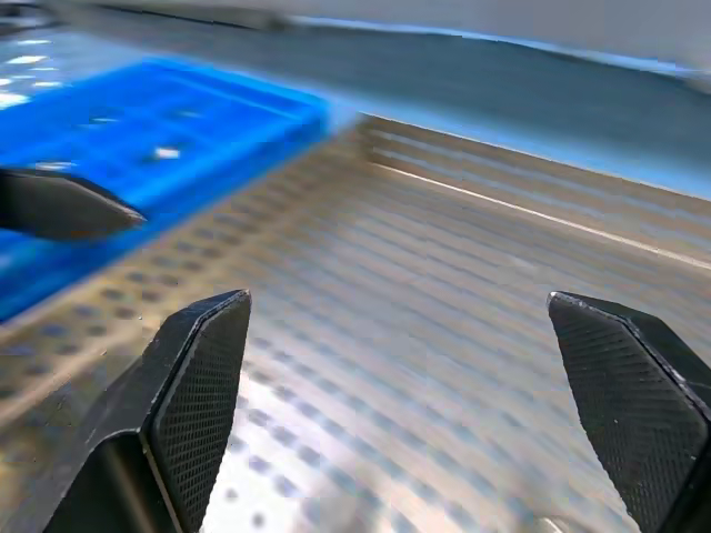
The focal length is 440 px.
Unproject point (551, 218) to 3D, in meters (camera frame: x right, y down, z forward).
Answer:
(0.123, -0.032, 0.264)

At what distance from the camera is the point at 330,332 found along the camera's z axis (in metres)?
0.216

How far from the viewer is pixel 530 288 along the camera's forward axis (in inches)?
8.93

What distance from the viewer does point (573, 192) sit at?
10.58 inches

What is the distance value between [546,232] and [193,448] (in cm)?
23.9

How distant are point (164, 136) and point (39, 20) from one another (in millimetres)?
876

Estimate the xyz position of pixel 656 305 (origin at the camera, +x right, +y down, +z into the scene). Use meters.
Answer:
(0.150, 0.017, 0.211)

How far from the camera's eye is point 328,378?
0.647 ft

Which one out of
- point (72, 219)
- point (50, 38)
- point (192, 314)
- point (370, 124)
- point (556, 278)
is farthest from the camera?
point (50, 38)

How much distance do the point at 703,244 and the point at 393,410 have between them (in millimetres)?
196

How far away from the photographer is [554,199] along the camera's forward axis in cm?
27.6

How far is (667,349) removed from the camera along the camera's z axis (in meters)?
0.069

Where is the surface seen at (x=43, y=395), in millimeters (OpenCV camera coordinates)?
(-132, 54, 186)

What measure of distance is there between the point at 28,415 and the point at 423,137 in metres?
0.283

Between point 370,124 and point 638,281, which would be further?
point 370,124

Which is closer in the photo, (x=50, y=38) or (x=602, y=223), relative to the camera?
(x=602, y=223)

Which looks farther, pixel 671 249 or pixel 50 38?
pixel 50 38

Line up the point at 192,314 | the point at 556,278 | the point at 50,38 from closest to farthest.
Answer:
the point at 192,314 < the point at 556,278 < the point at 50,38

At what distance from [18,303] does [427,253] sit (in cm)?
21.6

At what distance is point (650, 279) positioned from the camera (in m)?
0.223

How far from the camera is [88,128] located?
373 millimetres

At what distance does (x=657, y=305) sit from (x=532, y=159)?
0.117 meters

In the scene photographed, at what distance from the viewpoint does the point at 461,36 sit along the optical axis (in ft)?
1.803
